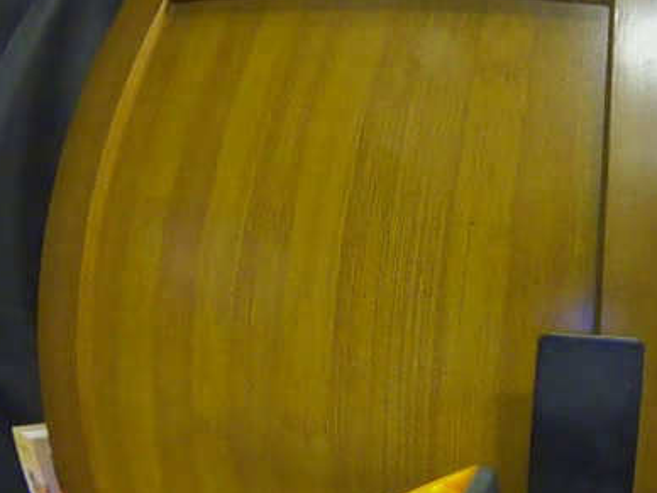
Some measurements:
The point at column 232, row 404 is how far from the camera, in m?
0.209 metres.

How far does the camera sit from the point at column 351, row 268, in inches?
7.7 inches.

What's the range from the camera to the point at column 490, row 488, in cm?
13.6 centimetres.

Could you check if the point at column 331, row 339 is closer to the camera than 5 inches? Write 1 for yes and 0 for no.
0

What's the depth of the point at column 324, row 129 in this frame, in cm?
20.5 centimetres.

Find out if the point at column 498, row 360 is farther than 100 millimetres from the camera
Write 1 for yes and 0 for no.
1

